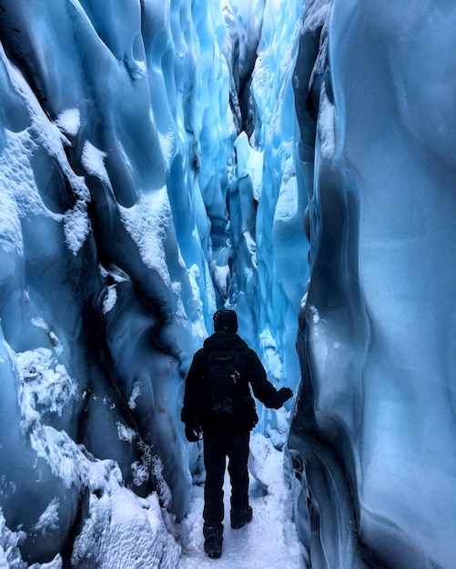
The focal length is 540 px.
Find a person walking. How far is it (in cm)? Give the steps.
Position in the image: (225, 419)
Endpoints: (217, 557), (228, 310)
Size in pixels = √((228 − 217)² + (557 − 310)²) = 247 px
Physical size ≈ 173.1 cm
Distance = focal length × physical size ÷ size in pixels = 540 × 173.1 ÷ 247 = 378.4 cm
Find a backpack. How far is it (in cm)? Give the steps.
Position in the image: (227, 392)
Endpoints: (220, 350), (232, 426)
Size in pixels = √((232 − 220)² + (426 − 350)²) = 77 px
Physical size ≈ 53.4 cm
Distance = focal length × physical size ÷ size in pixels = 540 × 53.4 ÷ 77 = 374.5 cm
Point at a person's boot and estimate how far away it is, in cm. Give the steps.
Position in the image: (213, 539)
Endpoints: (212, 524), (214, 558)
Size in pixels = √((214 − 212)² + (558 − 524)²) = 34 px
Physical size ≈ 23.5 cm
Distance = focal length × physical size ÷ size in pixels = 540 × 23.5 ÷ 34 = 373.2 cm
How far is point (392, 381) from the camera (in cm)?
266.2
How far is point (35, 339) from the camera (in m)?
2.967
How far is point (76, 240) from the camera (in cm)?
334.7
